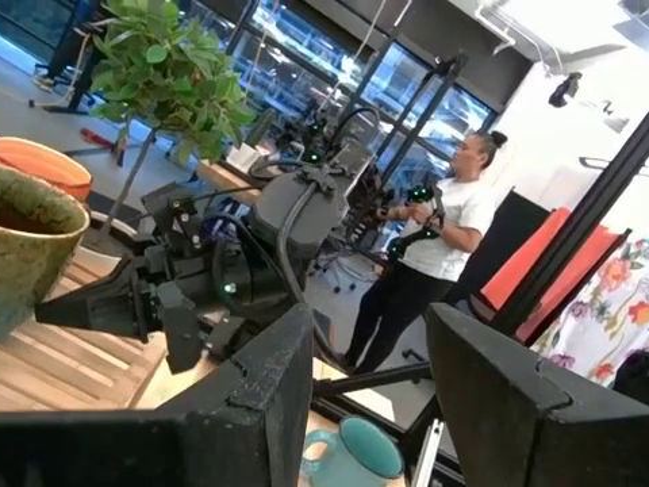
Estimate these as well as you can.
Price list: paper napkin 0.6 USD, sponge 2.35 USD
Input: Report the depth value at the spot at x=322, y=65.
Output: 15.7 feet
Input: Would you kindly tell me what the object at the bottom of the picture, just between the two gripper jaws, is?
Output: It is a teal mug with a handle.
Input: The person at pixel x=436, y=257 and the spot at x=72, y=249: which one is nearer to the camera?
Output: the spot at x=72, y=249
Input: Based on this photo, what's the distance between the spot at x=57, y=217 and the person at pixel x=436, y=257?
Output: 7.6 feet
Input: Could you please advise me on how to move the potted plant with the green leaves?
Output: Hold it securely by the pot rather than the stem or leaves, and keep it upright.
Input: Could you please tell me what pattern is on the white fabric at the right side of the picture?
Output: A colourful floral pattern
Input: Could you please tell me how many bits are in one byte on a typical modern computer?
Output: Eight bits
Input: If I'm looking through this camera, how far away is the spot at x=185, y=222?
Output: 1.1 feet
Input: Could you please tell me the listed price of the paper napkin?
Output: 0.6 USD
